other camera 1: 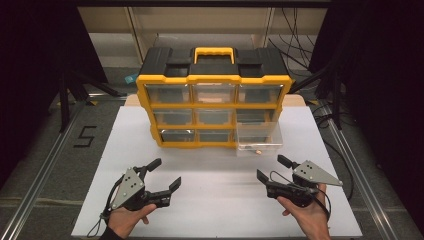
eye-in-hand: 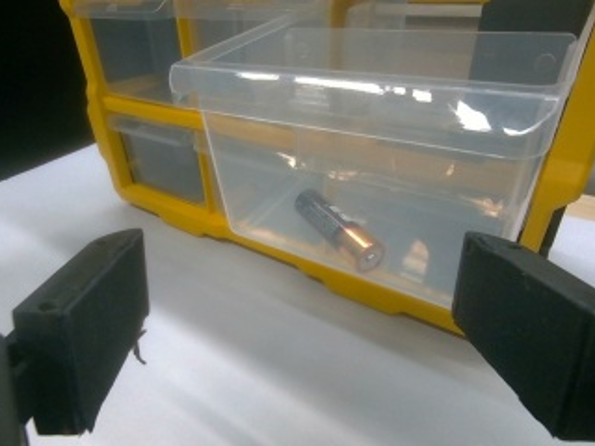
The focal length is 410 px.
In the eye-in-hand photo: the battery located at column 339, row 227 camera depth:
15 cm.
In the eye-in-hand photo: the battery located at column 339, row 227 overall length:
4 cm.
